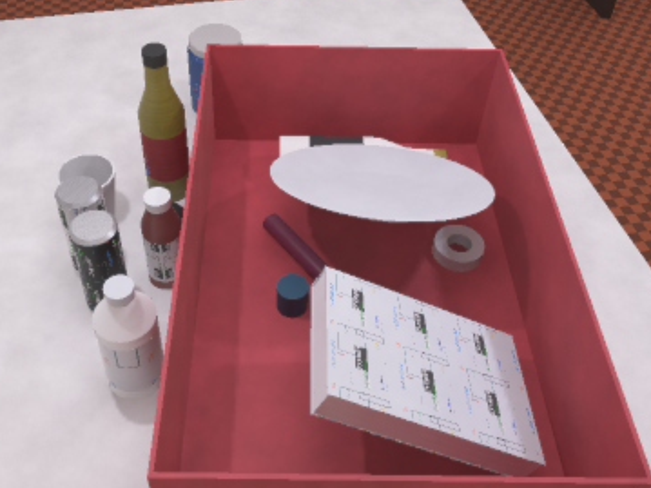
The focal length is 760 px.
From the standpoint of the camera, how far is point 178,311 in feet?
2.44

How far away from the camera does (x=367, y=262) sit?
98.7cm

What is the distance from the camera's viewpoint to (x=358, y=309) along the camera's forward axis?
2.561 ft

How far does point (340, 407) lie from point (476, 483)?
0.443 feet

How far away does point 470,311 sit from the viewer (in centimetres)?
94.6

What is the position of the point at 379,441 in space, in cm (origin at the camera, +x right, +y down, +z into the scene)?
(5.6, 20.6, 82.6)

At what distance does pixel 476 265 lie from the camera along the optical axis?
988 mm

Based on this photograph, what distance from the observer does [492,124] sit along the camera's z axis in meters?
1.06

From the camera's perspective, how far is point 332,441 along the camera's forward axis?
822 mm

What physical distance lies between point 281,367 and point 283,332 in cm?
4.7

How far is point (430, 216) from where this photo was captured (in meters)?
0.86

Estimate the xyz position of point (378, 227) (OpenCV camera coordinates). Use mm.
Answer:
(70, -22, 1028)

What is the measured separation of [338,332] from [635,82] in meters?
2.21

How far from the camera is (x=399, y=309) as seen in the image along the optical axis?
81.3cm

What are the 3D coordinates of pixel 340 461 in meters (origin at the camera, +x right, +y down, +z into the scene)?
(0.014, 0.222, 0.808)
